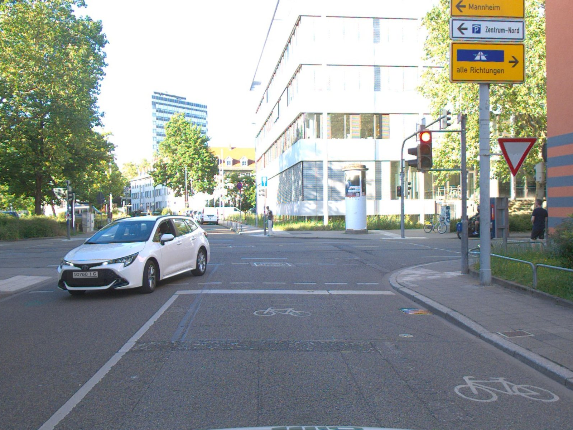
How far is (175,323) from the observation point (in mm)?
8063

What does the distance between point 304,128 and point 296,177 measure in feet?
16.5

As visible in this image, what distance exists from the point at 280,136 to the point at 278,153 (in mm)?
2886

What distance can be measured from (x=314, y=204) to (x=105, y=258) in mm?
36634

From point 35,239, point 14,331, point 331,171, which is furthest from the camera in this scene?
point 331,171

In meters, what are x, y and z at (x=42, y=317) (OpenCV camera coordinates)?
(-3.83, 1.54, 9.10)

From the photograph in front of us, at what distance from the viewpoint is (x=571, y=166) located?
16243 mm

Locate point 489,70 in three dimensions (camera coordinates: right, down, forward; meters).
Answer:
(3.91, -2.66, 11.15)

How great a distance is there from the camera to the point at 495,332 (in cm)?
750

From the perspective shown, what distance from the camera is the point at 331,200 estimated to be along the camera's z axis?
47426 millimetres

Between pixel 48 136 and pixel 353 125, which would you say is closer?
pixel 48 136

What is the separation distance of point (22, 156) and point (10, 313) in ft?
130

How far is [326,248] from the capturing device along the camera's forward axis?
895 inches

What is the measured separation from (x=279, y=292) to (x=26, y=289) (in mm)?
5912

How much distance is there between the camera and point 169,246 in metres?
12.2

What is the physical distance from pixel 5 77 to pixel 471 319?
104 feet

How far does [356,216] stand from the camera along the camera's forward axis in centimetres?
3623

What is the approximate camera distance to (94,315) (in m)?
9.12

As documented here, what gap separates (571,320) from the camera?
777 cm

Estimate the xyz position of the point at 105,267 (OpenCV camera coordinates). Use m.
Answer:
(-3.41, 0.95, 10.90)

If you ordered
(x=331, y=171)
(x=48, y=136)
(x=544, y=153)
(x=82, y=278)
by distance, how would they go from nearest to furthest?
(x=82, y=278)
(x=544, y=153)
(x=48, y=136)
(x=331, y=171)

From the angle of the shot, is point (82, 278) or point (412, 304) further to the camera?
point (82, 278)
